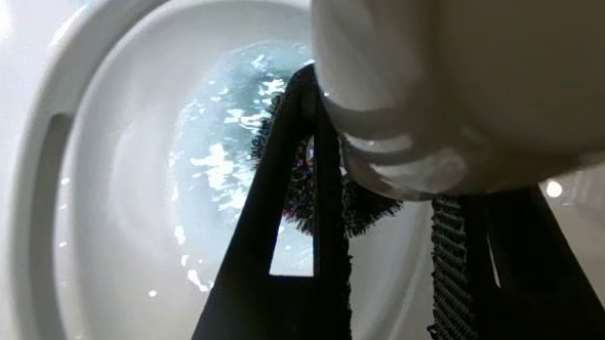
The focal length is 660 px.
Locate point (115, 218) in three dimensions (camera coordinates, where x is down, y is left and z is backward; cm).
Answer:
(3.9, 15.4, -55.5)

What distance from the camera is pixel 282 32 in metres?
0.546

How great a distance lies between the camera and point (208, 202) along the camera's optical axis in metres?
0.599

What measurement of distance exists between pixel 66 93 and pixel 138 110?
84mm

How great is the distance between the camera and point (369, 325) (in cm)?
46.7

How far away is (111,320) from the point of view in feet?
1.749

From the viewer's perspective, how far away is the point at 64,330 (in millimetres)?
501

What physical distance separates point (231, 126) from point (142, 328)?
0.188 meters

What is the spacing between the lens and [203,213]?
0.596m

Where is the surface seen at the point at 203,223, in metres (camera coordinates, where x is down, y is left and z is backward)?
(0.047, 0.087, -0.595)

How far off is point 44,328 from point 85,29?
0.696 ft

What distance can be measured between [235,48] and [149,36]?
84mm

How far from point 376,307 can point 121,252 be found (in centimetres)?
22.0

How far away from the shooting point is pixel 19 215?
0.461 metres

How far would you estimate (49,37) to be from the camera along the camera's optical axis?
1.461 ft

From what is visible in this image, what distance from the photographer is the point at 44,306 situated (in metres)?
0.485

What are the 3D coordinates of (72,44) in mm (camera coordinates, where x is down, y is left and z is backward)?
(-86, 157, -452)

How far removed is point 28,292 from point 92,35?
18.4 cm
